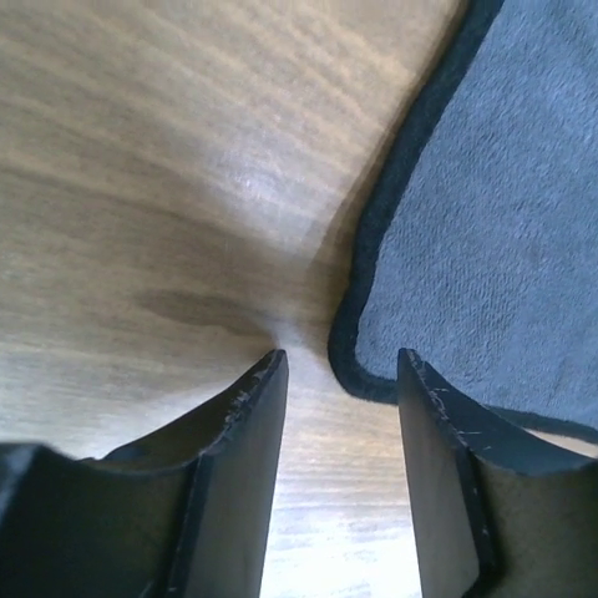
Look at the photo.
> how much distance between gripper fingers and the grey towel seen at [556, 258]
Something like 4.4 inches.
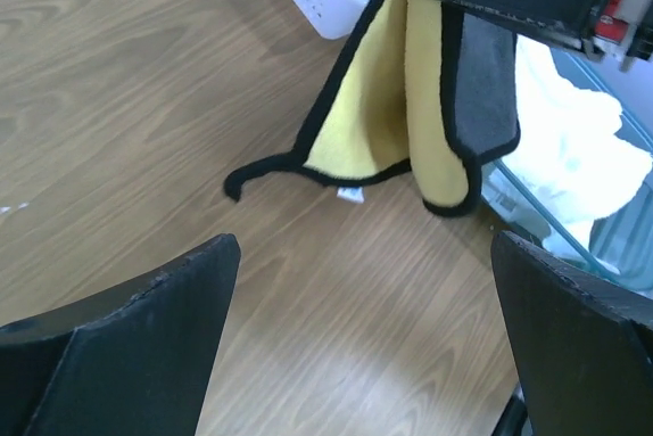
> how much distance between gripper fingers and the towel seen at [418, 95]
Something like 3.3 inches.
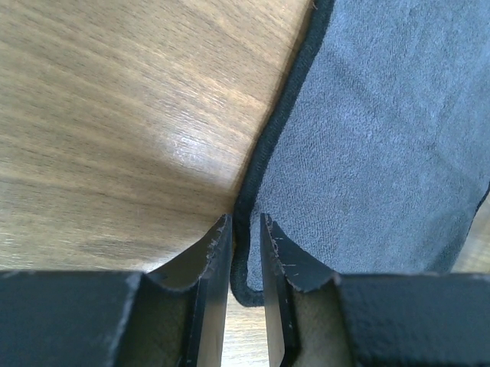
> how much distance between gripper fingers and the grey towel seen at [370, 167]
Something like 3.8 inches.
